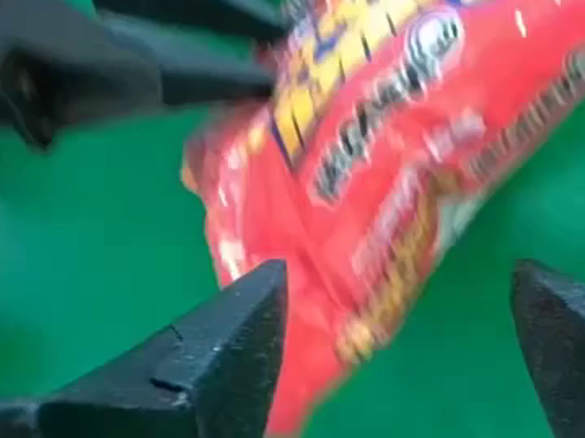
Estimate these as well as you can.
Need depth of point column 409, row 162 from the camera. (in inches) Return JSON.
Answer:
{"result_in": 4.7}
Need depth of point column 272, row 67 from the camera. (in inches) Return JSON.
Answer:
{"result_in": 7.1}
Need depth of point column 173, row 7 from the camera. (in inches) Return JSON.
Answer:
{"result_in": 7.4}
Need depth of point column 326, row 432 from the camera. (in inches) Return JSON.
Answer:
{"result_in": 7.5}
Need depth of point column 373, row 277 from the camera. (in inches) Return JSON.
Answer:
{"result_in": 5.1}
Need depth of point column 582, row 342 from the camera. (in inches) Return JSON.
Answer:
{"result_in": 2.9}
